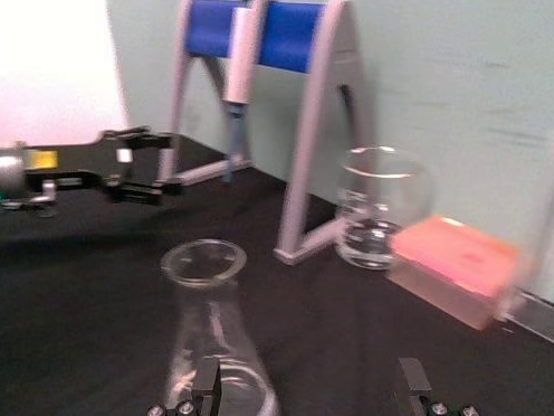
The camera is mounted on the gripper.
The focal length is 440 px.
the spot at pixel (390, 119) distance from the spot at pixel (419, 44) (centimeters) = 9.1
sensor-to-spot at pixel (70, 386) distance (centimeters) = 35.5
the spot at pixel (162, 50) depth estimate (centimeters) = 91.7
